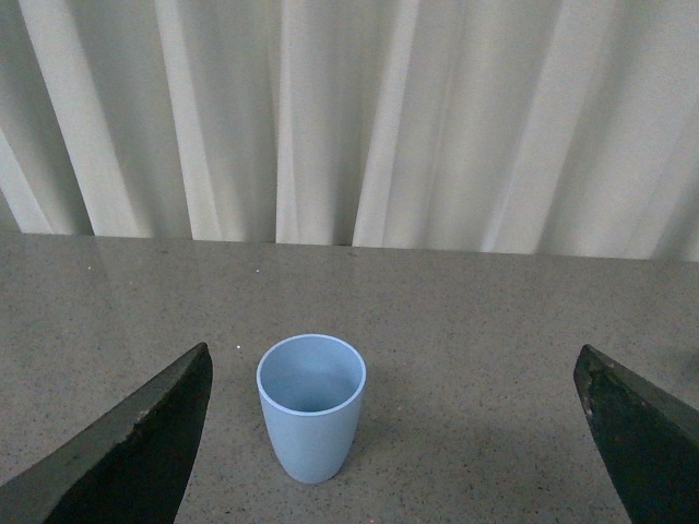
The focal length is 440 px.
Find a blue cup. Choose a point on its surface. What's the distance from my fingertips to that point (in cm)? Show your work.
Where the fingertips would meet: pixel (387, 360), depth: about 10.2 cm
Blue cup: pixel (311, 376), depth: about 36.8 cm
Forward = object depth - fingertip depth = 36.8 - 10.2 = 26.6 cm
Right of the fingertips: about -4.0 cm
Down from the fingertips: about 6.9 cm
Distance = sqrt(forward^2 + right^2 + down^2) = sqrt(26.6^2 + (-4.0)^2 + 6.9^2) = 27.8 cm
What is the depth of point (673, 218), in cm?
64.7
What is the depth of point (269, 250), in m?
0.663
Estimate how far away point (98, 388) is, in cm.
42.3
